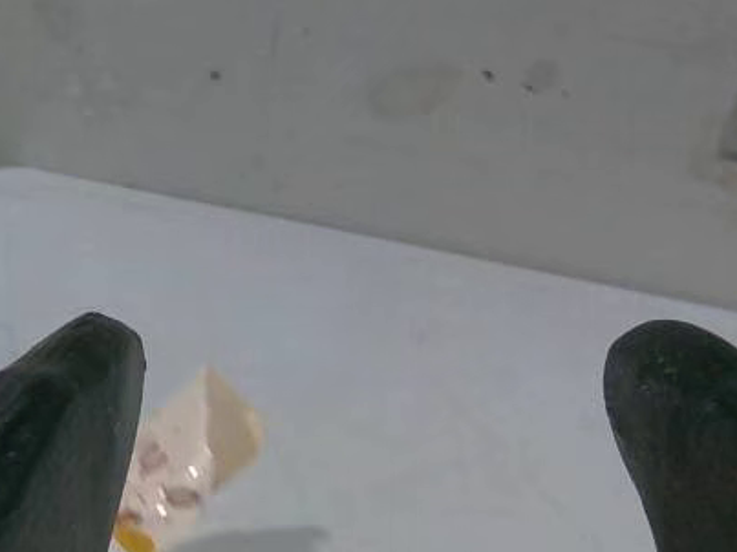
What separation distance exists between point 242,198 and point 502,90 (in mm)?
291

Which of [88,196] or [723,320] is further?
[88,196]

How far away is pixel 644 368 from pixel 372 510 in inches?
9.26

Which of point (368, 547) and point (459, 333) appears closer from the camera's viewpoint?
point (368, 547)

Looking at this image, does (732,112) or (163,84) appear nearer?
(732,112)

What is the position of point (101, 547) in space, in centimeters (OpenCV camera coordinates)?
(-3.2, 3.2, 8.5)

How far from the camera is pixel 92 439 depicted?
0.255 feet

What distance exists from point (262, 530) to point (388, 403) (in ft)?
0.421

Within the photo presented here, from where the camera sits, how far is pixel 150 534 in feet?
0.688

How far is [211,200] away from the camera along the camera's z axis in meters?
0.799

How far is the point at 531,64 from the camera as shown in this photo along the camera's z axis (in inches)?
25.24

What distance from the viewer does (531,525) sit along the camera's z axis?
32.1 cm

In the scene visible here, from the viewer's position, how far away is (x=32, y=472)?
63mm

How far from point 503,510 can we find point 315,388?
12.3 cm

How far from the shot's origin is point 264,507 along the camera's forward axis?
301 mm

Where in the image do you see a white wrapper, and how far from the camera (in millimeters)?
[167,467], 227 millimeters

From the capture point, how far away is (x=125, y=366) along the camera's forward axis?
93 millimetres

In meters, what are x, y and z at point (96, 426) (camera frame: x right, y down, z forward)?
(-0.030, 0.017, 0.079)
